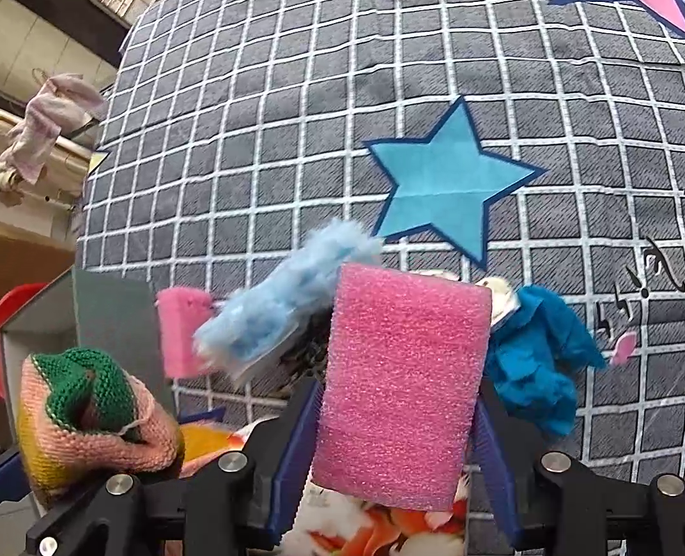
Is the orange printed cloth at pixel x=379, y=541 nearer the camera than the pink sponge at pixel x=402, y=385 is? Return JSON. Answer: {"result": false}
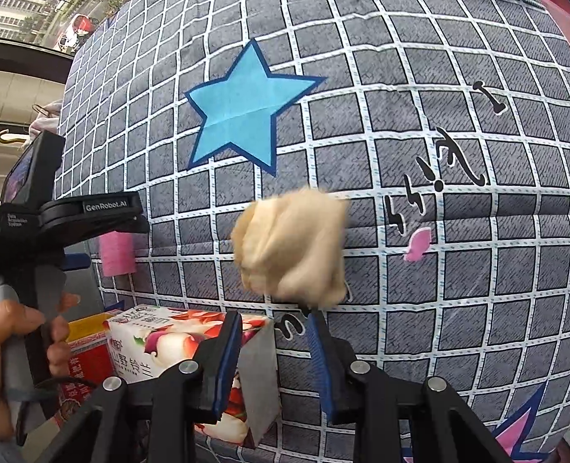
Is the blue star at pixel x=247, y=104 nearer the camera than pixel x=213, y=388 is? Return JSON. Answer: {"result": false}
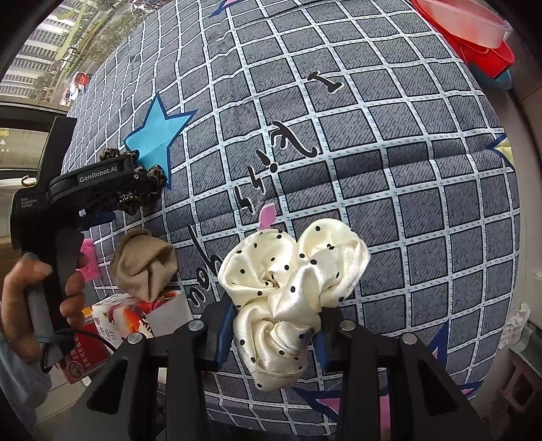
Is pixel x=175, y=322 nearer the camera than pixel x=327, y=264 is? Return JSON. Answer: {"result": false}
